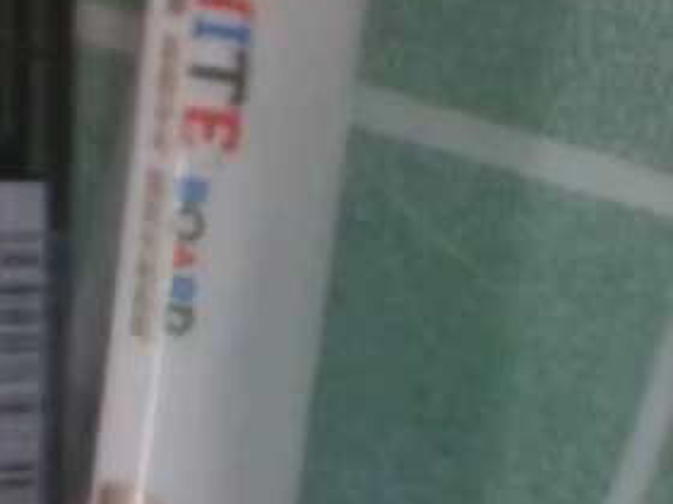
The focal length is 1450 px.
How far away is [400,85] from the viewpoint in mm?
121

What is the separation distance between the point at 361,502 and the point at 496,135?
0.113 ft

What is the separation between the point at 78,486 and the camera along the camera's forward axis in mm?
127

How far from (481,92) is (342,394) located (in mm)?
29

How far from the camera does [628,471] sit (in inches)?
4.87

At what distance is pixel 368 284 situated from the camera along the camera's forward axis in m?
0.12

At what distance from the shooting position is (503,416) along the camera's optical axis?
125 millimetres

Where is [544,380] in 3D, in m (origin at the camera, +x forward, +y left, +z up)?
(0.126, -0.018, -0.011)

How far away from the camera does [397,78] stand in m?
0.12

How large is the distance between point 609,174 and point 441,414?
0.03 meters

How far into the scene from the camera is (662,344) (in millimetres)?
122

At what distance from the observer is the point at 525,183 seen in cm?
12.2

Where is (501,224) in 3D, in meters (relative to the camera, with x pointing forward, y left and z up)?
(0.122, -0.014, 0.002)

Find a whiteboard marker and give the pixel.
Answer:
(200, 380)
